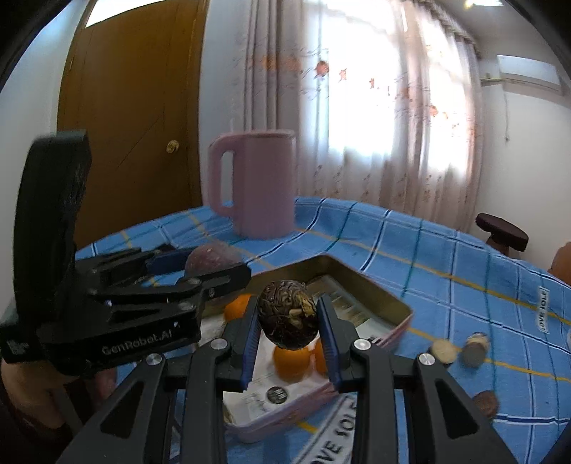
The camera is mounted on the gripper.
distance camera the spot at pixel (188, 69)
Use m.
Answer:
0.723
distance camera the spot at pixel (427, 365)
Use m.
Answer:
0.056
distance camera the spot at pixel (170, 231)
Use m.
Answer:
0.418
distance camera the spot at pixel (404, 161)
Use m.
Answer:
1.180
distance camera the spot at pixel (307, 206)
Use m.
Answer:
0.520
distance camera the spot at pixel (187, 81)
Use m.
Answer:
0.756
